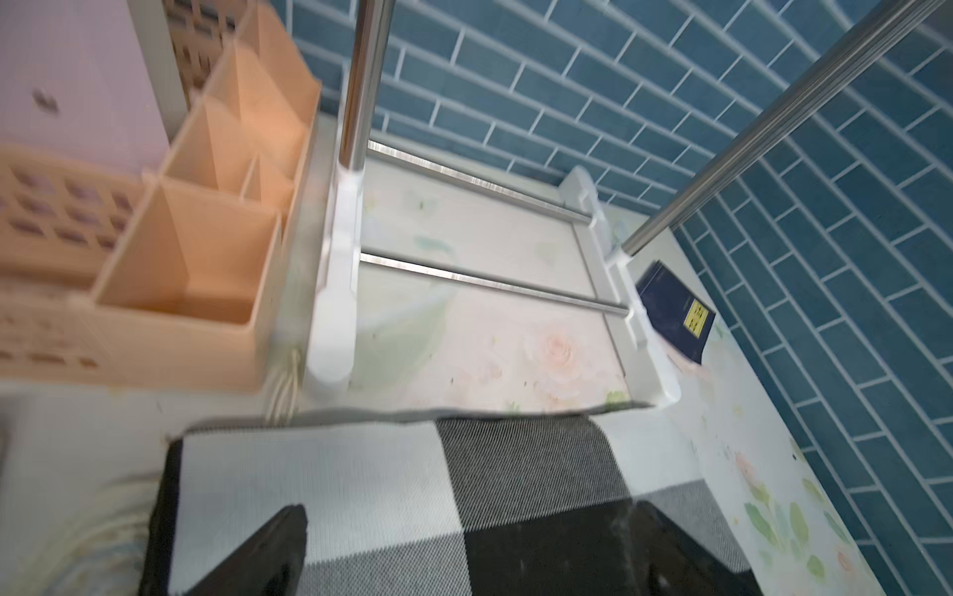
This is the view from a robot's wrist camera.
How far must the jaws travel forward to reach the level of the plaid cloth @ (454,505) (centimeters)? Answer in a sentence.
The remaining forward travel before the fingers are even with the plaid cloth @ (454,505) is 9.9 centimeters.
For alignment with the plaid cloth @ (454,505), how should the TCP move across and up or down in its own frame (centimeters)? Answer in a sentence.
The in-plane displacement from the gripper axis to the plaid cloth @ (454,505) amounts to 0.8 centimeters to the left and 13.7 centimeters down.
